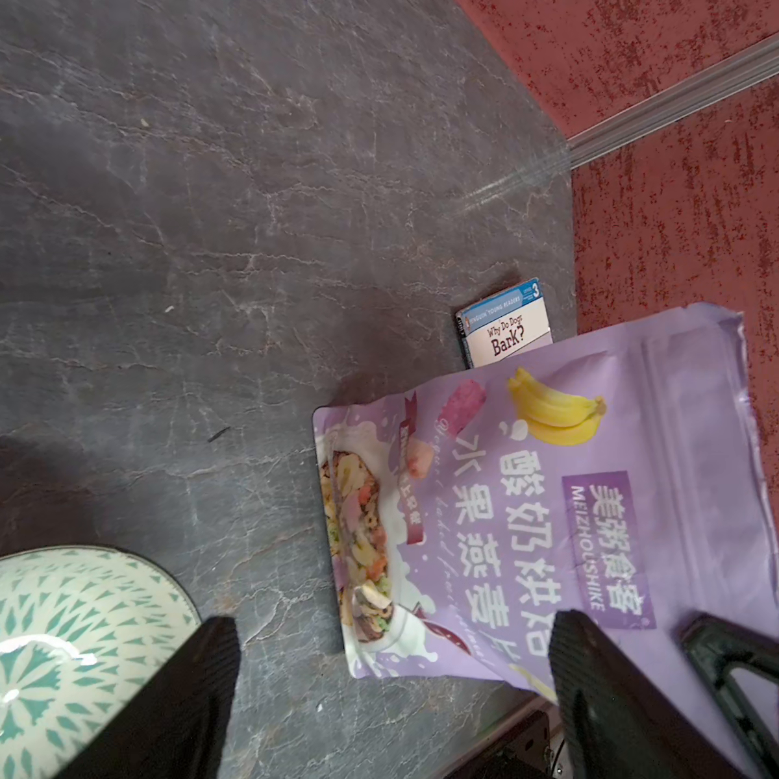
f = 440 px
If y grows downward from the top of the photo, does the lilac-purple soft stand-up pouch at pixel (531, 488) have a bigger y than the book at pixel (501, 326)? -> Yes.
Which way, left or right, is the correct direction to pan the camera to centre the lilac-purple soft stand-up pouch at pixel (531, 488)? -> Right.
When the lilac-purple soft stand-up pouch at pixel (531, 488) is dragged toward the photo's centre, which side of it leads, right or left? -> Left.
